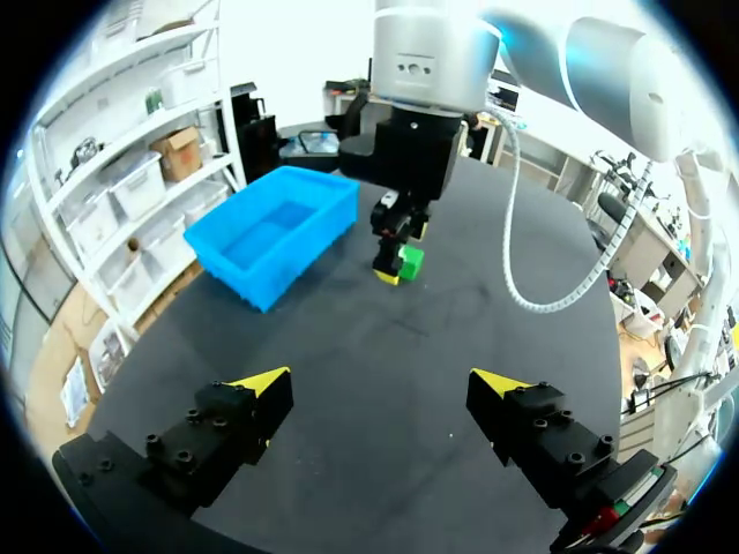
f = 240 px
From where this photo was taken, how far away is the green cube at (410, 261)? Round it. About 30 cm.
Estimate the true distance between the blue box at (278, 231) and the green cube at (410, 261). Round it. Looks like 22 cm.
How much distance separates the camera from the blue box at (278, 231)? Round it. Roughly 37 cm.
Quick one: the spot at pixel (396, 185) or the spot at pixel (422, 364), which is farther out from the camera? The spot at pixel (422, 364) is the more distant one.
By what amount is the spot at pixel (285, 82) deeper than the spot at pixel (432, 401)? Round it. Roughly 123 cm farther from the camera.
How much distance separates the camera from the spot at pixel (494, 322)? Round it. I'd estimate 29 cm.
